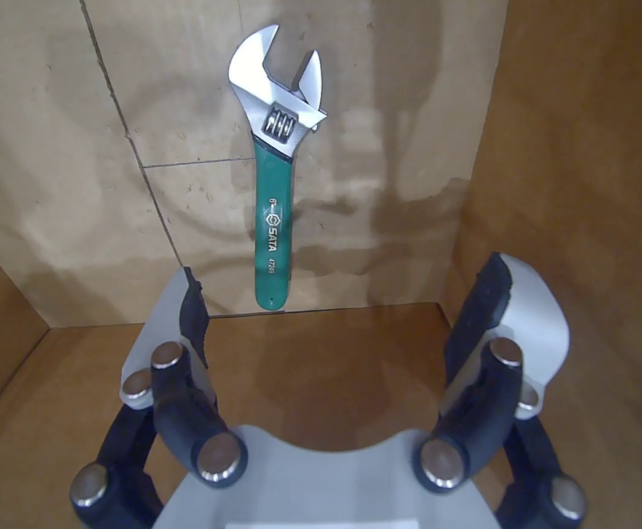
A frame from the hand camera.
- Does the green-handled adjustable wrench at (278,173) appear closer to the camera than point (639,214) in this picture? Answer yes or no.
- no
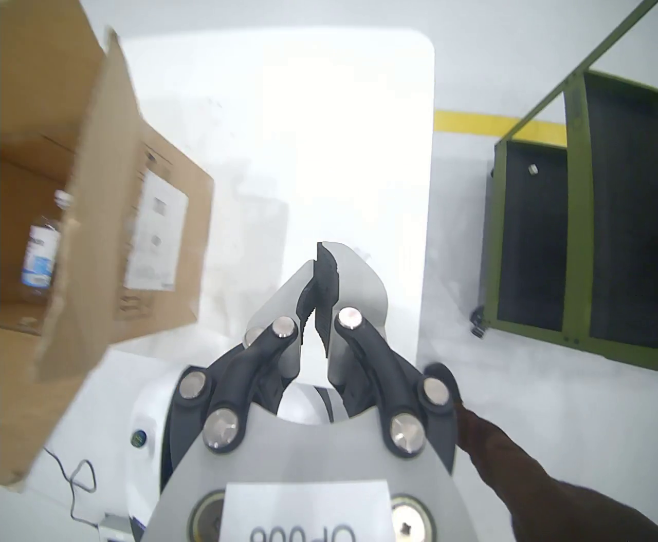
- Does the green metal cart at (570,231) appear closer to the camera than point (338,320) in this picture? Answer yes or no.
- no
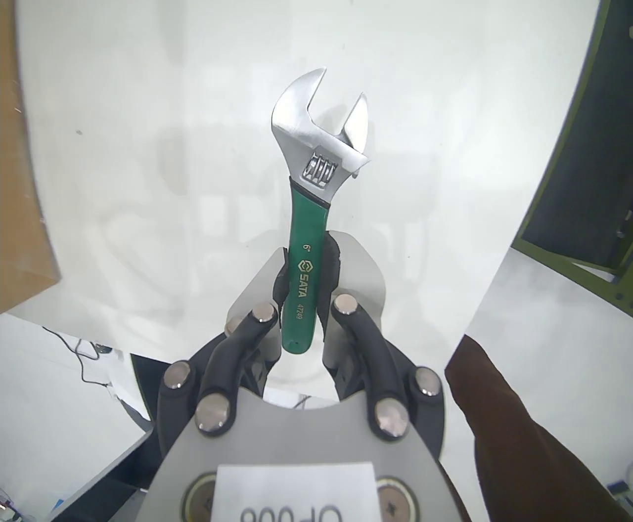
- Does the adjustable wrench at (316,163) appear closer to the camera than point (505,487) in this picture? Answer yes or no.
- yes
